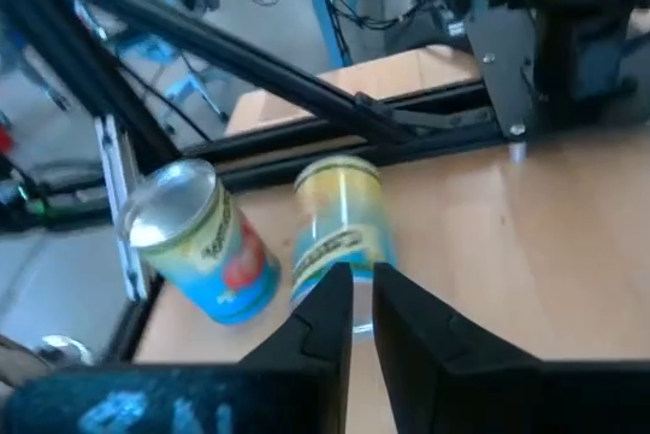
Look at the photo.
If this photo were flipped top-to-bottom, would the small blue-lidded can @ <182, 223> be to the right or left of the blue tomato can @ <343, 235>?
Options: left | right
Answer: left
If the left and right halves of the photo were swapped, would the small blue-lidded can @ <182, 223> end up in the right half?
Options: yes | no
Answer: yes
